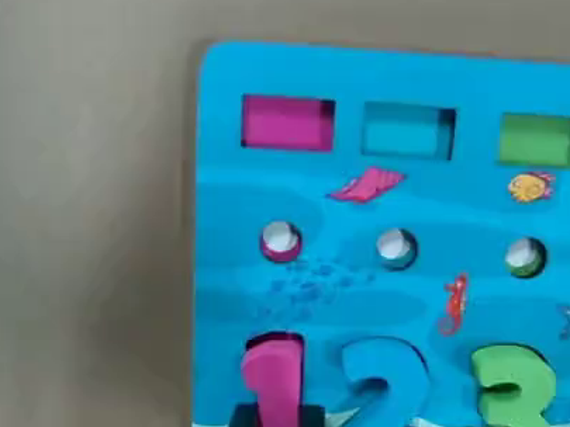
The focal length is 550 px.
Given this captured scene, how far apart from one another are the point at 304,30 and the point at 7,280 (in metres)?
0.110

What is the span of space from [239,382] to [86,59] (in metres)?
0.099

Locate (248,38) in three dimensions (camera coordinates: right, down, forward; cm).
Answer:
(-0.9, -4.6, 14.9)

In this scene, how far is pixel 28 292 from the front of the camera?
0.527ft

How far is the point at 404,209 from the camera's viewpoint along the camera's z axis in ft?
0.487

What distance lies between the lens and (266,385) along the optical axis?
143 mm

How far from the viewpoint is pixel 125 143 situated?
0.154 m

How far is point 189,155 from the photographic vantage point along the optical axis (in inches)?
6.05

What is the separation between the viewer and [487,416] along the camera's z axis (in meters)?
0.150

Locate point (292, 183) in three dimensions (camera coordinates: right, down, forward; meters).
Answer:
(0.002, -0.008, 0.149)

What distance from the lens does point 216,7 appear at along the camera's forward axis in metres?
0.148

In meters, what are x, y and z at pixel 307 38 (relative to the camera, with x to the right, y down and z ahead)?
(0.006, -0.046, 0.148)

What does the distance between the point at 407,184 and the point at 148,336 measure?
87mm

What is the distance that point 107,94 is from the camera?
15.3 cm

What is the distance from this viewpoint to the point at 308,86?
0.146m

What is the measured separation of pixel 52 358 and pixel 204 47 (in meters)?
0.101

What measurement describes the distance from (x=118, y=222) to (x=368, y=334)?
7.7 centimetres
